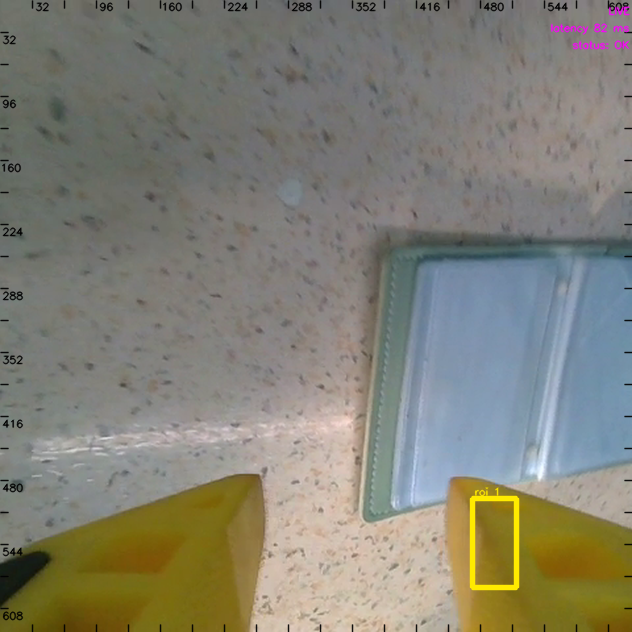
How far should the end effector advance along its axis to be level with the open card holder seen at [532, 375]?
0.102 meters.
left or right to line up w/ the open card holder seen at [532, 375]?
Right.
